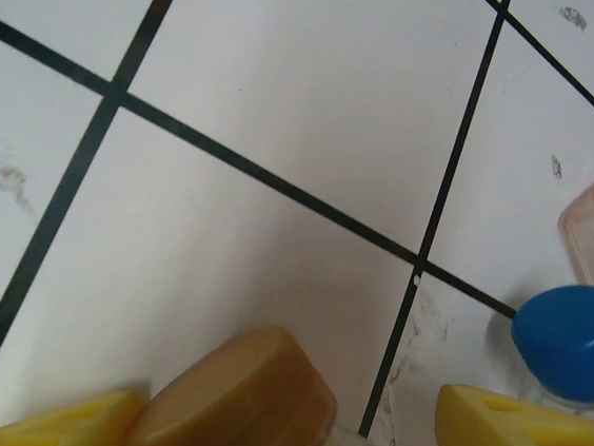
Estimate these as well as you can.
1. In this frame, does nudging the blue cap located at 570,341 right put more distance between it and the gripper?
yes
2. To bring the brown-capped bottle located at 231,413 to the blue cap located at 570,341, should the robot move it toward the left or the right side of the image?
right
3. To reach where the brown-capped bottle located at 231,413 sits, must the blue cap located at 570,341 move closer to the camera or farther from the camera?
closer
